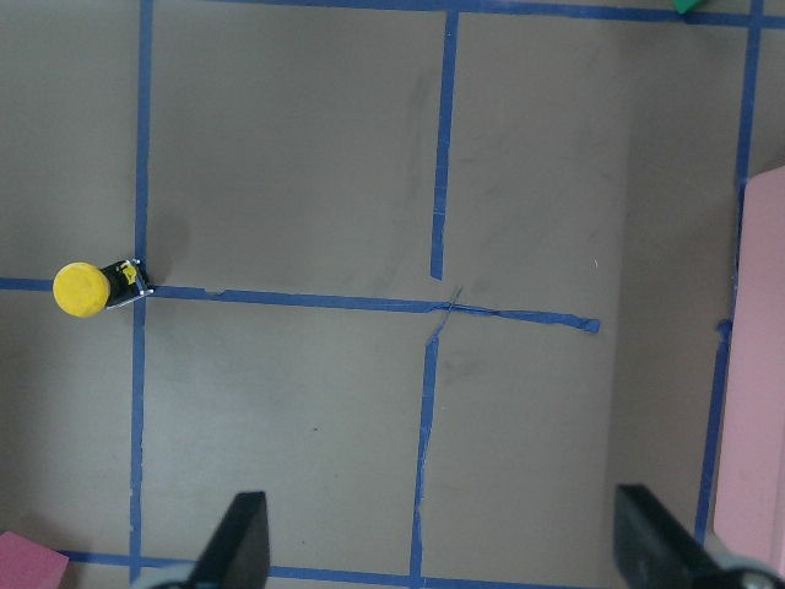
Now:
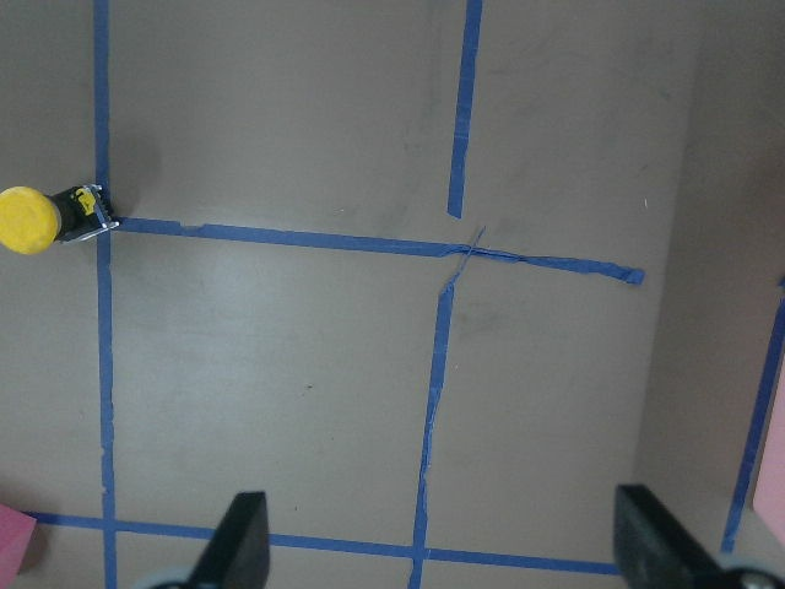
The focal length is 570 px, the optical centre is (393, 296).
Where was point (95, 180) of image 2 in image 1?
[134, 256]
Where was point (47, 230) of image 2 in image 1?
[99, 296]
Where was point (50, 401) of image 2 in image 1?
[87, 448]
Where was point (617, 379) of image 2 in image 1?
[583, 416]
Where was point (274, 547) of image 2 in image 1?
[284, 580]
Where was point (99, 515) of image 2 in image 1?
[126, 553]
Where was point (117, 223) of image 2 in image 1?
[151, 291]
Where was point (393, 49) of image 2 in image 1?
[381, 145]
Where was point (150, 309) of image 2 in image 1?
[177, 364]
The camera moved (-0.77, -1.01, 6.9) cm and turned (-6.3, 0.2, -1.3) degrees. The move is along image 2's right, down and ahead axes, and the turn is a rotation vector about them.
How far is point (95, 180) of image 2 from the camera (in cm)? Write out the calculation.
In image 1: (134, 256)
Lens distortion: small
Without the rotation = (134, 256) rotated by (6.3, -0.2, 1.3) degrees = (130, 186)
Disparity in x = 130 - 95 = 35 px
Pixels from centre = 130 - 393 = -263 px
Depth = (focal length · move right - pixels from centre · move ahead) / disparity = (570 · (-0.77) - (-263) · 6.9) / 35 = (-438.9 - (-1814.7)) / 35 = 1375.8 / 35 = 39.3 cm
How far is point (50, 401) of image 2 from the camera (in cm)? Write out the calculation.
In image 1: (87, 448)
Lens distortion: small
Without the rotation = (87, 448) rotated by (6.3, -0.2, 1.3) degrees = (89, 376)
Disparity in x = 89 - 50 = 39 px
Pixels from centre = 89 - 393 = -304 px
Depth = (focal length · move right - pixels from centre · move ahead) / disparity = (570 · (-0.77) - (-304) · 6.9) / 39 = (-438.9 - (-2097.6)) / 39 = 1658.7 / 39 = 42.5 cm
